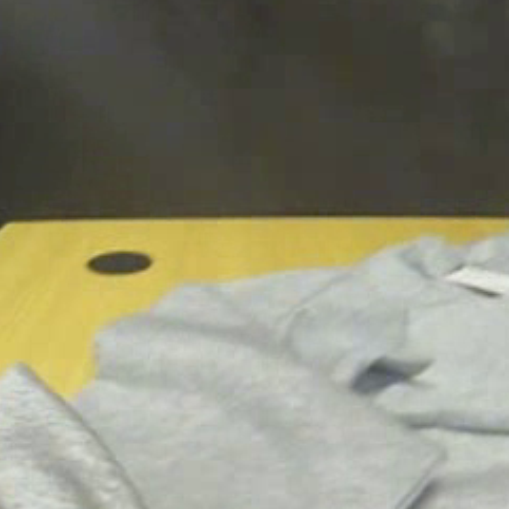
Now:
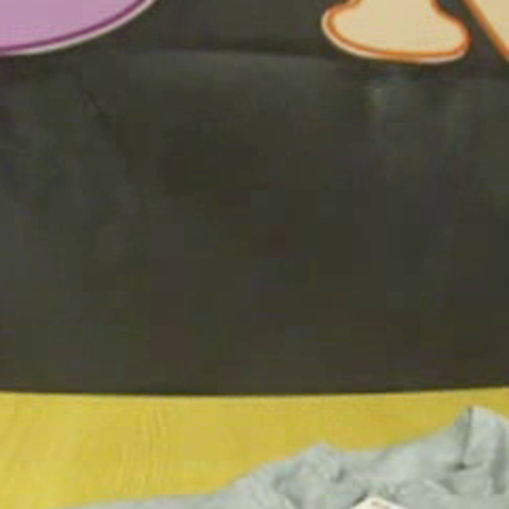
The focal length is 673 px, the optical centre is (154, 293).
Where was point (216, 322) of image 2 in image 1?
[334, 165]
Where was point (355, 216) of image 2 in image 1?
[437, 85]
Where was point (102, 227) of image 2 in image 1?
[246, 92]
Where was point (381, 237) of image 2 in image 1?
[457, 102]
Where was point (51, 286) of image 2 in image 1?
[207, 138]
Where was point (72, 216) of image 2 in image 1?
[222, 84]
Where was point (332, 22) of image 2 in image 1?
out of view
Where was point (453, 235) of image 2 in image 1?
out of view
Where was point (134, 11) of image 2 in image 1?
out of view
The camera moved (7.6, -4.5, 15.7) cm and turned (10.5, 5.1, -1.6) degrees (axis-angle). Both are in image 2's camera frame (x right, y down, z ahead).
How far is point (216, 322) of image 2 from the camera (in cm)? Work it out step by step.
Same point in image 1: (334, 165)
Lens distortion: too large to triangulate
Depth ≈ 52.9 cm
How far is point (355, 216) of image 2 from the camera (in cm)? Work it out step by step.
Same point in image 1: (437, 85)
Lens distortion: too large to triangulate
Depth ≈ 51.1 cm
